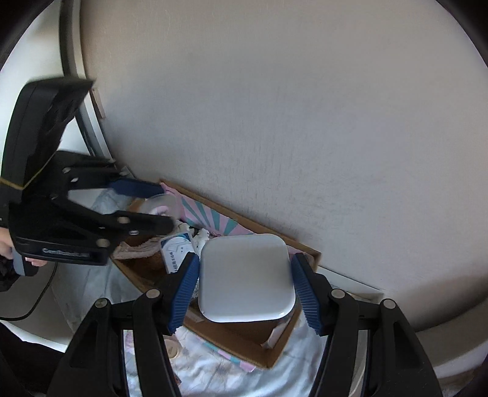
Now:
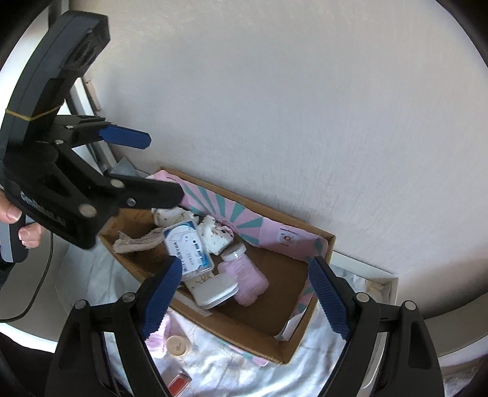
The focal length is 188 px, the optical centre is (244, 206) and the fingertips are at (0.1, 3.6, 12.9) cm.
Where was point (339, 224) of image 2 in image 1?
[325, 242]
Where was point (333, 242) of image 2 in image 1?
[319, 258]
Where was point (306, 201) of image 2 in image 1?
[295, 220]
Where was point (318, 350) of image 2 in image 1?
[303, 359]
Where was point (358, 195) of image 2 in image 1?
[345, 216]
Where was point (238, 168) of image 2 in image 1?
[233, 186]
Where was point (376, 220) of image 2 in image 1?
[362, 239]
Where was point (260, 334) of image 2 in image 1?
[248, 342]
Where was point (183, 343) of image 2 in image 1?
[175, 347]
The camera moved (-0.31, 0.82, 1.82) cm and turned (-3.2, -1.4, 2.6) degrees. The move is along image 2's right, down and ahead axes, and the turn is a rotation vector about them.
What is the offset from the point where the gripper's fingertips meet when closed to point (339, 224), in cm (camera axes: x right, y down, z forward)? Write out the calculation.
Match in image 1: (325, 242)
Lens distortion: small
With the camera's turn undone = (325, 242) rotated by (3.2, 1.4, -2.6) degrees = (331, 228)
Disparity in x = 331 − 339 = -8 px, too small to triangulate
Depth ≈ 22.2 cm
Right of the camera ≈ 12.4 cm
Down from the camera ≈ 2.3 cm
From the fingertips = (right, down, depth) − fingertips = (12.4, 2.3, 22.2) − (0.1, 3.6, 12.9) = (12.3, -1.3, 9.3) cm
Would closing now pinch that exact spot? no
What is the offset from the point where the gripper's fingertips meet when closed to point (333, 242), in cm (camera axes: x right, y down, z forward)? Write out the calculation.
Match in image 1: (319, 258)
Lens distortion: small
With the camera's turn undone = (319, 258) rotated by (3.2, 1.4, -2.6) degrees = (325, 244)
Disparity in x = 325 − 333 = -8 px, too small to triangulate
Depth ≈ 21.0 cm
Right of the camera ≈ 11.0 cm
Down from the camera ≈ 4.3 cm
From the fingertips = (right, down, depth) − fingertips = (11.0, 4.3, 21.0) − (0.1, 3.6, 12.9) = (10.9, 0.7, 8.1) cm
Would closing now pinch that exact spot? no
